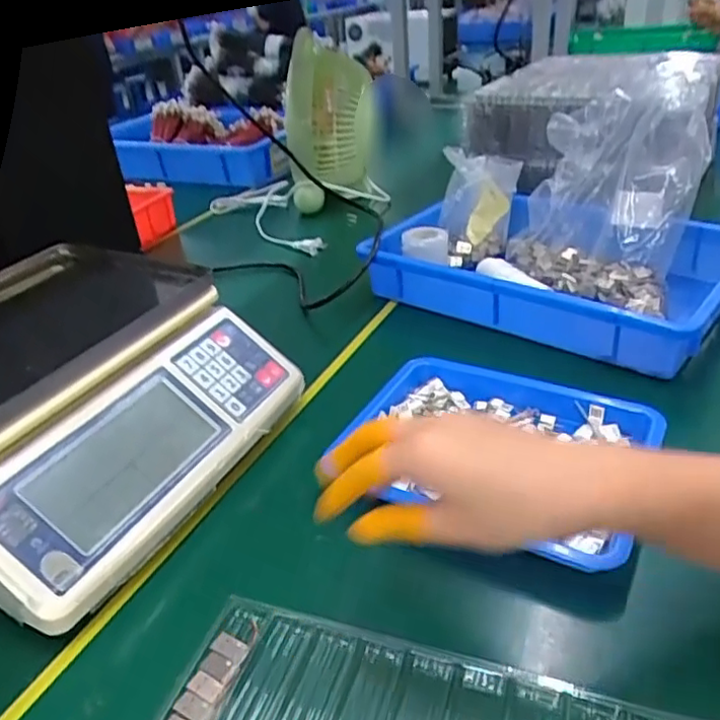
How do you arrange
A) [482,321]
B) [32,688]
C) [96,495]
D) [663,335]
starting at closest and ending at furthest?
[32,688] < [96,495] < [663,335] < [482,321]

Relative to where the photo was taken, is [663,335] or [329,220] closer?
[663,335]

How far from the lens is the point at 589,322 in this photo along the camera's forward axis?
0.565 meters

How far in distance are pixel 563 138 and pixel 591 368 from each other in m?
0.281

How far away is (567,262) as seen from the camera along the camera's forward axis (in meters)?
0.720

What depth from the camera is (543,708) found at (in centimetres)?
32.8

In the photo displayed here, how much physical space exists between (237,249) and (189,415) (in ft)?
2.034

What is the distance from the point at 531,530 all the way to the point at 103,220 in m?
0.643

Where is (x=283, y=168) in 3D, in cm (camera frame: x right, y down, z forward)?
(-14.2, -35.4, 117.2)

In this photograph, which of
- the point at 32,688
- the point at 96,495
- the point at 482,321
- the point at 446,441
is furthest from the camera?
the point at 482,321

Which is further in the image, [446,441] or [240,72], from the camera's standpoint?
[240,72]

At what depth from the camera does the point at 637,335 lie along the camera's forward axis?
0.541 m

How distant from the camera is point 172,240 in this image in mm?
1005

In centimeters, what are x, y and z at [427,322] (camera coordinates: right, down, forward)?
(7.7, -4.2, 71.9)

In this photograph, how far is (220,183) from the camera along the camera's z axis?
3.867ft

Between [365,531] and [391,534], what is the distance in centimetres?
1.5

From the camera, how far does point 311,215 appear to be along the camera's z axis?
101.7 cm

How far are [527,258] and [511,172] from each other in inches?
4.35

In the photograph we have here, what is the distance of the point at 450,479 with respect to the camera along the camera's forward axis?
0.304 m

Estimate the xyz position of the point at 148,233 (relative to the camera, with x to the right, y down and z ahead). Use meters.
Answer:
(-0.317, -0.189, 0.948)

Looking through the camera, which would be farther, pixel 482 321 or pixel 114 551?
pixel 482 321

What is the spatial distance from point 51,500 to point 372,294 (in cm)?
43.4

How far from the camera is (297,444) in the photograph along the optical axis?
53.2 cm
